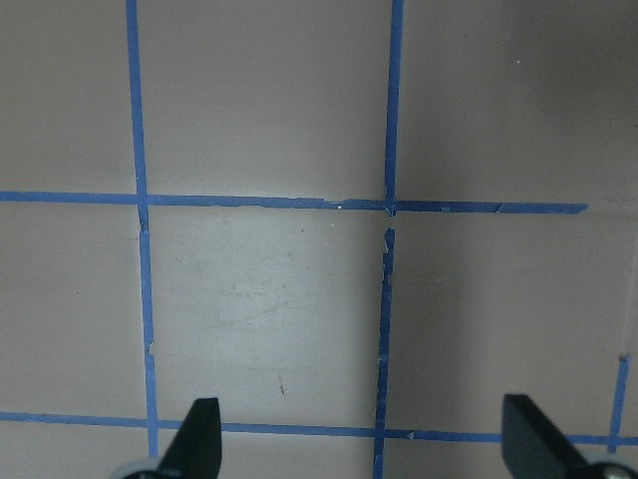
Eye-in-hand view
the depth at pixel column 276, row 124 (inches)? approx. 19.0 inches
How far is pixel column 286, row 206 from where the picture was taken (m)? approx. 0.497 metres
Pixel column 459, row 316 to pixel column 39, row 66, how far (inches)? approx. 20.5 inches
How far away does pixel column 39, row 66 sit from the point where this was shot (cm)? approx. 48.0 centimetres
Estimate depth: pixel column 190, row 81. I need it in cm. approx. 47.7 centimetres
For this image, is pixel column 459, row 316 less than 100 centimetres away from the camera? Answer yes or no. yes
